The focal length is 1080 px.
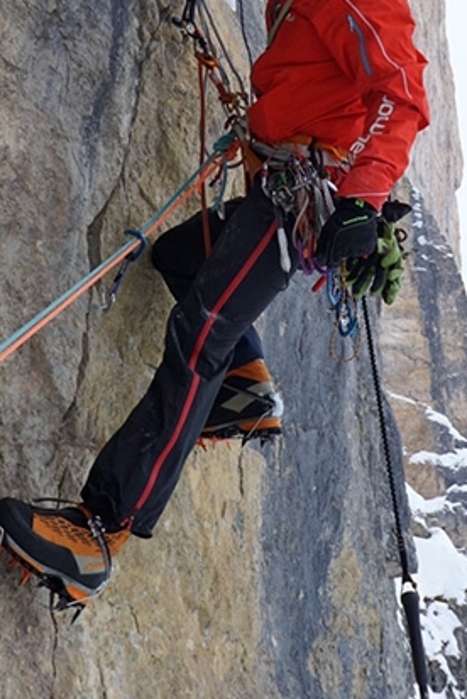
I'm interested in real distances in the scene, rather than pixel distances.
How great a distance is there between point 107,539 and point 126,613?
63 centimetres

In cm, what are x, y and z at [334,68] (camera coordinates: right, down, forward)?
(35, -98, 366)

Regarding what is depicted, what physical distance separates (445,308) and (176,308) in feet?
101

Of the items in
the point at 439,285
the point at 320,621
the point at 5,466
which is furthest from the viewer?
the point at 439,285

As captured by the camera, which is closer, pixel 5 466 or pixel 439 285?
pixel 5 466

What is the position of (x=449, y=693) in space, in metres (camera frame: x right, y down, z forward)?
(4.94, 7.73, 25.86)

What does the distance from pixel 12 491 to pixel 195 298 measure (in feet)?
2.65

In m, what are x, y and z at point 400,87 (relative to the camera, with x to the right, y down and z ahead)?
(0.54, -0.85, 3.42)

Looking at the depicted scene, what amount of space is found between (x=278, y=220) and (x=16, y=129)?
2.91ft

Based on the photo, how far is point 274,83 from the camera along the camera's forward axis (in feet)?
12.4

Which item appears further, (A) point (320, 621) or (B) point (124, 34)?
(A) point (320, 621)

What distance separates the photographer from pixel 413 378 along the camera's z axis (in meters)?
31.8

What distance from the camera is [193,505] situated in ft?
14.0

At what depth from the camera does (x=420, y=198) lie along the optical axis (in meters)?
31.1

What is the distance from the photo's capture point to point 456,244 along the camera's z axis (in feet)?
130

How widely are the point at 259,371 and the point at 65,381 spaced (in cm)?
80

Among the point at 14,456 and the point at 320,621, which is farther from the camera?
the point at 320,621

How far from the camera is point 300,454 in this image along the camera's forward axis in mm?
5882

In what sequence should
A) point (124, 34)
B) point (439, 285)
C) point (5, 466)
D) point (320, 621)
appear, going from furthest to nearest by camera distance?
point (439, 285) > point (320, 621) > point (124, 34) > point (5, 466)

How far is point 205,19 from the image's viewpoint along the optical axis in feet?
14.4

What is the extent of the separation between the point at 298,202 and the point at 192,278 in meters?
0.59

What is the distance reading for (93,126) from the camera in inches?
140

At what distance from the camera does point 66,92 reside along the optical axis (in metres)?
3.38
